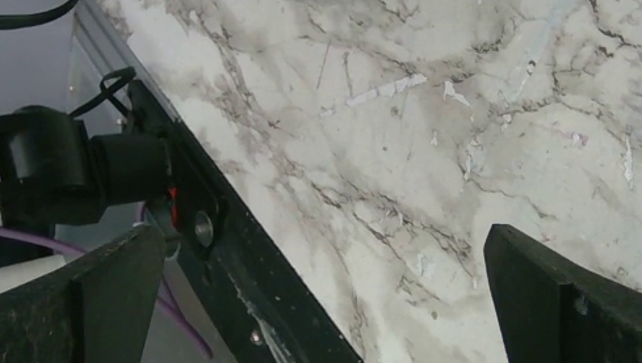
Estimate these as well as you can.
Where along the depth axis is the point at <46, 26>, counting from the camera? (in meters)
0.688 m

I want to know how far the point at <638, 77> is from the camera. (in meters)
0.204 m

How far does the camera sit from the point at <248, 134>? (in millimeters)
422 mm

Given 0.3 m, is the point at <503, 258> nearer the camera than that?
Yes

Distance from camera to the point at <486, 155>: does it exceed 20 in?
No

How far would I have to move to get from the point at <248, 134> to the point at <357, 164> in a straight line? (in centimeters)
12.0 cm

